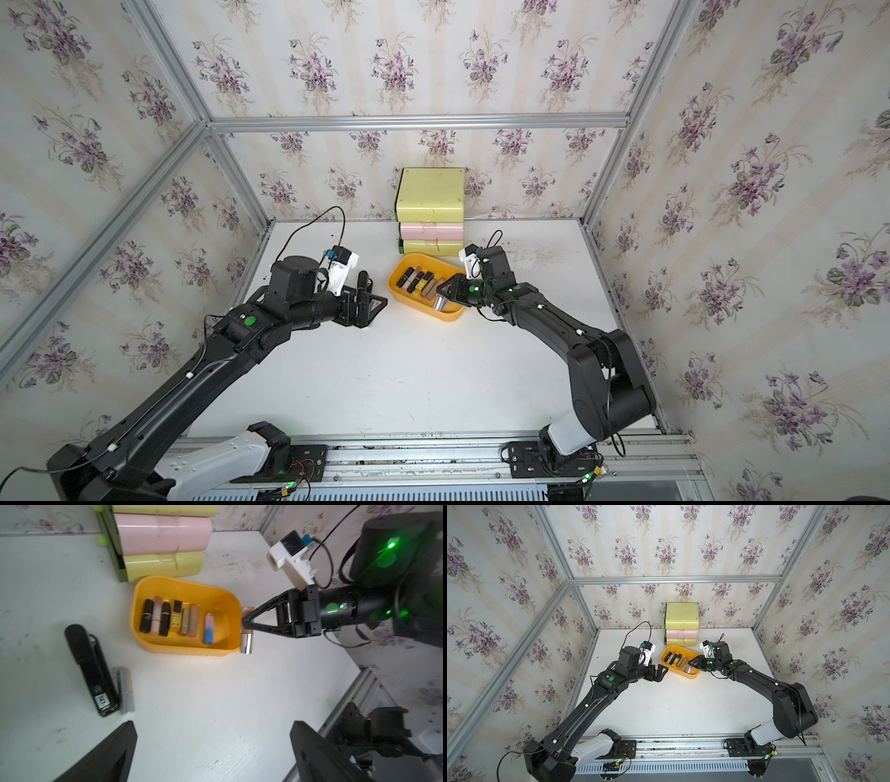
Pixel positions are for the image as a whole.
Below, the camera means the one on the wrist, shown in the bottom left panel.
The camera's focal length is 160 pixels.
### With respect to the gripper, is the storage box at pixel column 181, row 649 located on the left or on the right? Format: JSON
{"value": "left"}

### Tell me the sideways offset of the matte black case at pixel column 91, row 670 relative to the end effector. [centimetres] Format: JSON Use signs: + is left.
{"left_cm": 20.4}

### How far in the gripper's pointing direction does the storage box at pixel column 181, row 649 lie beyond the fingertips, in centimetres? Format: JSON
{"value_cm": 20.0}

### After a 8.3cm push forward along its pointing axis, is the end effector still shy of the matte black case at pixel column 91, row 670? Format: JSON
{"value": true}

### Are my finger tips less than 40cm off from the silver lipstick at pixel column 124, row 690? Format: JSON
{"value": true}

